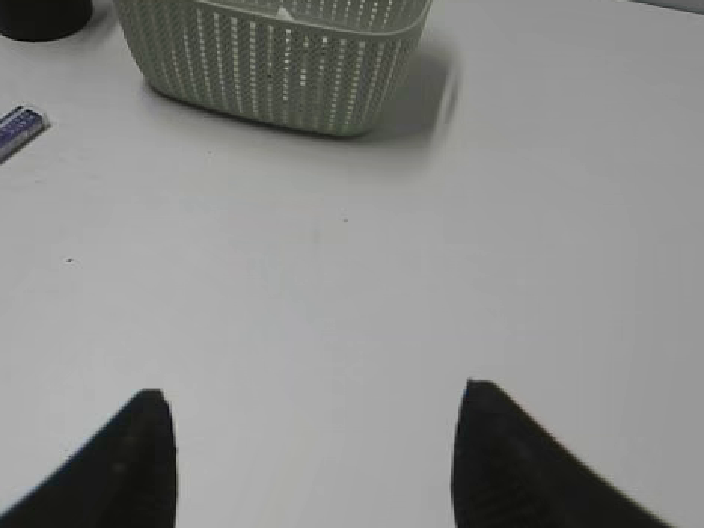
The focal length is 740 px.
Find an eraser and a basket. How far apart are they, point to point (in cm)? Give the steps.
Eraser: at (9, 135), depth ≈ 46.8 cm
Basket: at (281, 23), depth ≈ 42.9 cm
Offset across the image ≈ 18.2 cm
Depth offset = 46.8 − 42.9 = 3.9 cm
Distance = √(offset across the image² + depth offset²) = √(18.2² + 3.9²) = 18.6 cm
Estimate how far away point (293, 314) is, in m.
0.41
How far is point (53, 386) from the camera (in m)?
0.37
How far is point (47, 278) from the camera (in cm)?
41.4
